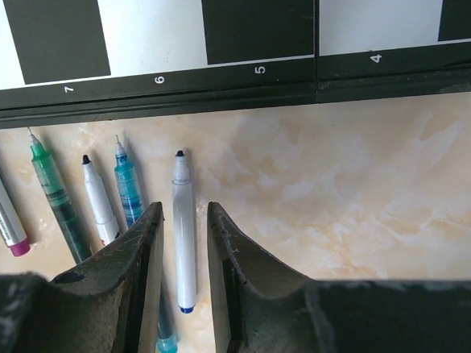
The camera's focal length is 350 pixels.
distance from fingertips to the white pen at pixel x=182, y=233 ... 0.7 inches.
